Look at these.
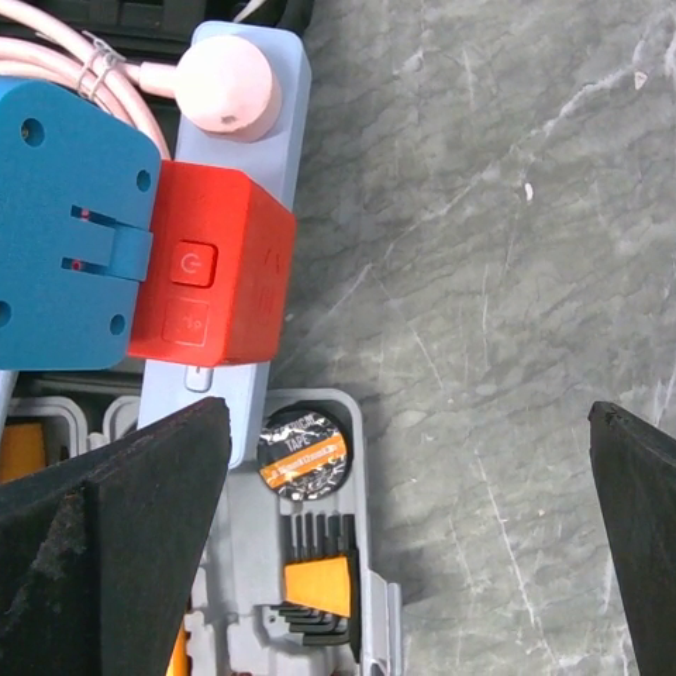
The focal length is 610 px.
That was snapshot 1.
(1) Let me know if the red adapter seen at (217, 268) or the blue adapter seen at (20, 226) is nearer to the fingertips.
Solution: red adapter
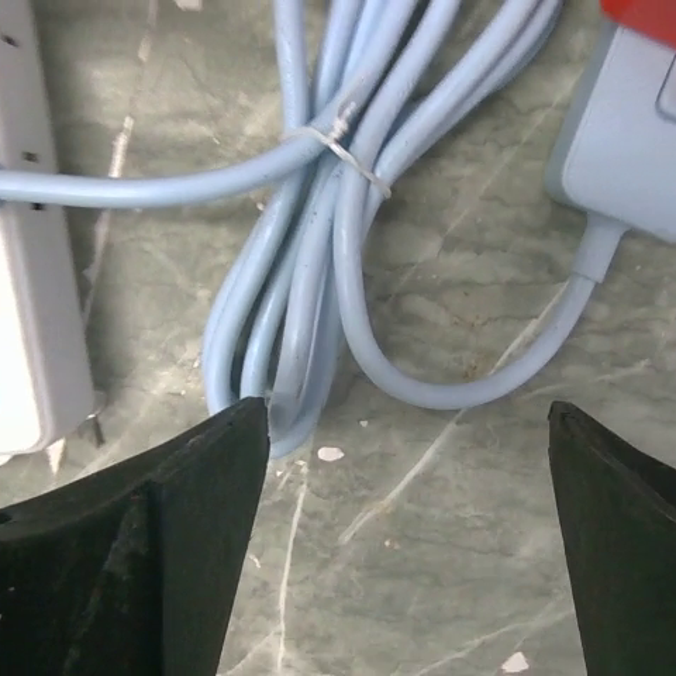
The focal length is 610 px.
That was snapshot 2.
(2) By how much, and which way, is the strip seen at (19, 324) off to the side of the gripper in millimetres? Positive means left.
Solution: +102
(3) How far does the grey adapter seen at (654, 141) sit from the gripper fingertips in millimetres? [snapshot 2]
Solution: 97
